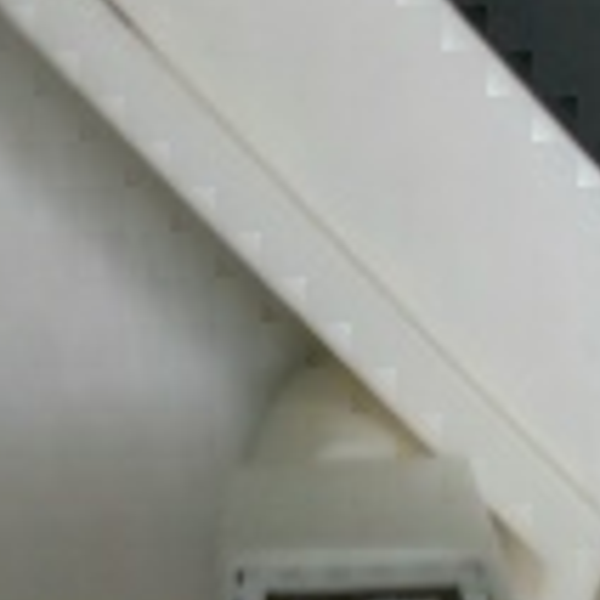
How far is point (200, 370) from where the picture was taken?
139 millimetres

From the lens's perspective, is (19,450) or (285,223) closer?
(285,223)

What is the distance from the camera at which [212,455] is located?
0.140 metres

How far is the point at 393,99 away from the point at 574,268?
0.085ft

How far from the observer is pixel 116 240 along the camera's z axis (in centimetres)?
13.6

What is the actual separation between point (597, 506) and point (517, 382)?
0.016 m

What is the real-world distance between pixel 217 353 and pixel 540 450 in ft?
0.170

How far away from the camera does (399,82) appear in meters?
0.116

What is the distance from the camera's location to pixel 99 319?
0.138 m

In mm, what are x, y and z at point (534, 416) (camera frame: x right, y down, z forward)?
(29, 8, 109)

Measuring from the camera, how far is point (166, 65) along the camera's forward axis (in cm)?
11.5

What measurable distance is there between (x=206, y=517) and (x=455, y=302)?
50mm

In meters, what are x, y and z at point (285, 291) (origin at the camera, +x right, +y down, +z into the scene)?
(-0.002, -0.001, 0.119)

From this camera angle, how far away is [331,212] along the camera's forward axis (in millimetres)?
118

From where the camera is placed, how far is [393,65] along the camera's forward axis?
0.380 ft

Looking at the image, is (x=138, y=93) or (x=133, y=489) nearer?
(x=138, y=93)

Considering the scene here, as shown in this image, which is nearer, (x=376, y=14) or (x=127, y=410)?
(x=376, y=14)

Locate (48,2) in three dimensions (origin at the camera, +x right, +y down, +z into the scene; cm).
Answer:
(-3.1, -2.1, 11.3)

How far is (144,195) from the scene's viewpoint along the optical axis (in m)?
0.136

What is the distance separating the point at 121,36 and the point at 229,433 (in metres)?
0.041
